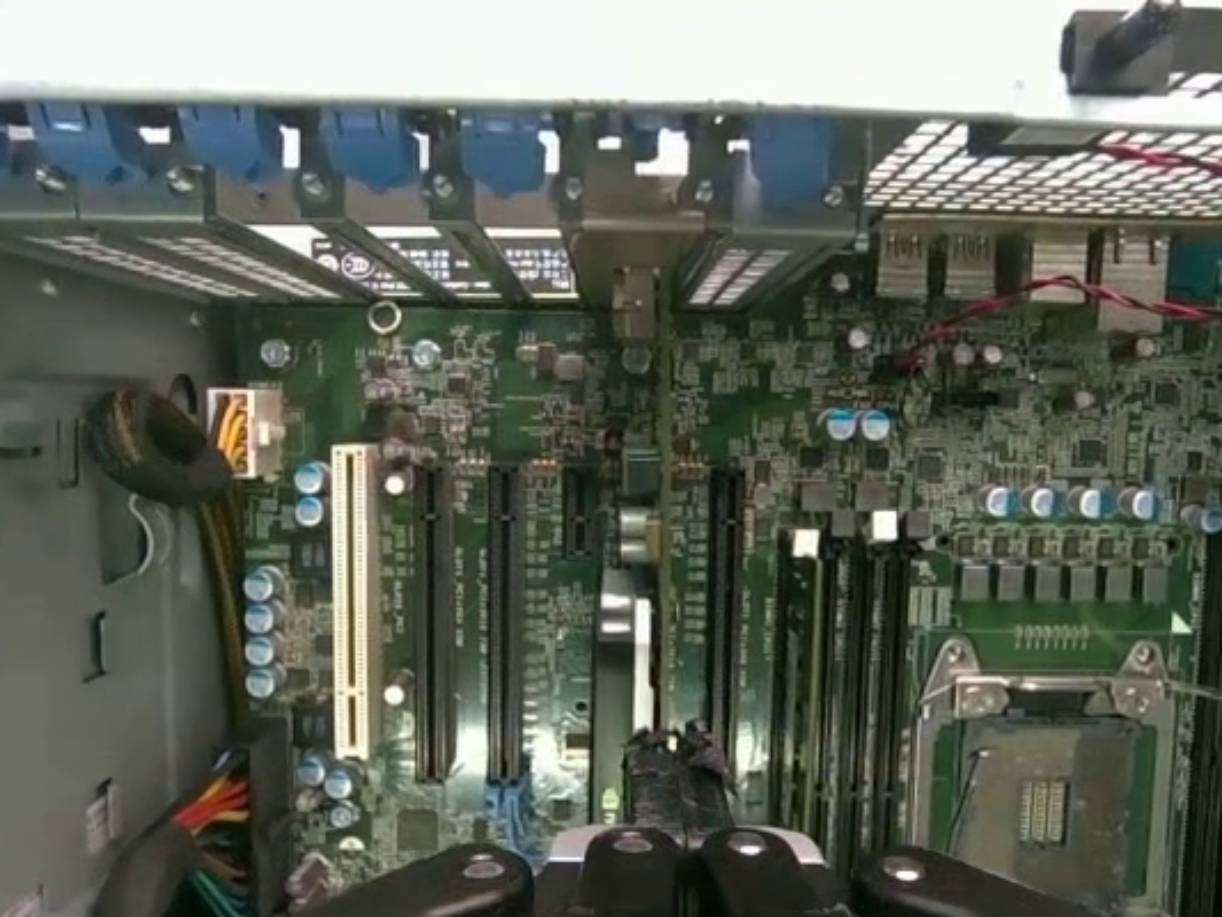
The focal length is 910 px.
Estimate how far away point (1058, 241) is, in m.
0.221
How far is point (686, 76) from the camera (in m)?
0.099
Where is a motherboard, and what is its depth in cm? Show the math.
Pixel: (909, 574)
Endpoints: (249, 558), (1206, 604)
Size in pixels = sqrt((1206 - 249)**2 + (604 - 558)**2) = 958 px
True size ~ 27.4 cm
Distance = focal length * true size / size in pixels = 910 * 27.4 / 958 = 26.0 cm
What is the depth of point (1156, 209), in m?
0.208
